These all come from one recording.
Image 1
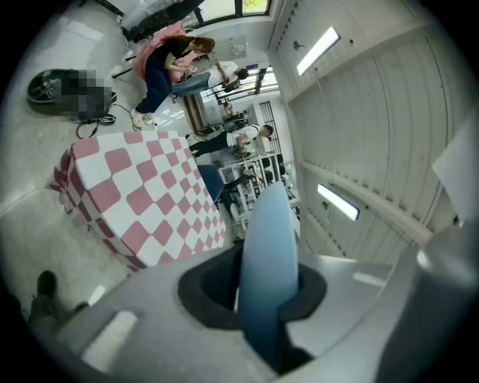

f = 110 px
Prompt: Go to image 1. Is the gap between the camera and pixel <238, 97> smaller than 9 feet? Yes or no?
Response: no

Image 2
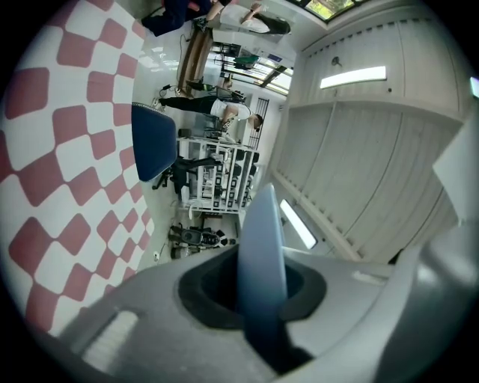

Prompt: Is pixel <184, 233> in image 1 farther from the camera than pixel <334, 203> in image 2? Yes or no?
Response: no

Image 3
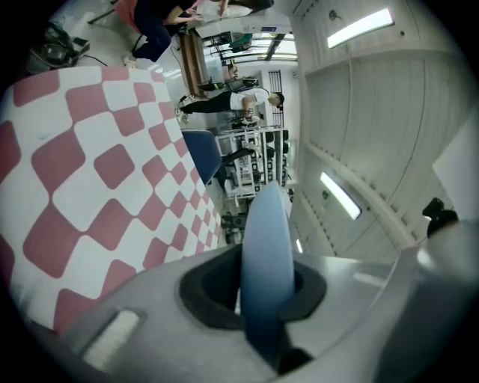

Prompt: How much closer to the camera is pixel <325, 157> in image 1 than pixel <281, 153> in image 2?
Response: 3.5 feet

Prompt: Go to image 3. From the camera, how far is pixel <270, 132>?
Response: 8.7 feet

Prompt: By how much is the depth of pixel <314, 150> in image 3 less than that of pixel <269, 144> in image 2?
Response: 11.6 feet

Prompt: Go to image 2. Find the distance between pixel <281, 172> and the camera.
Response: 11.4 feet

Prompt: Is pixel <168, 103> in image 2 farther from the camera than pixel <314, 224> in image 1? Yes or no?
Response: no

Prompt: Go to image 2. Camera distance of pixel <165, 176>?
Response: 5.9 feet

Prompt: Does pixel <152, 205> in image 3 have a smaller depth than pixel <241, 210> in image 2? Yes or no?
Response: yes

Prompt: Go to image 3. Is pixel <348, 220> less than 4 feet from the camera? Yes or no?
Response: no

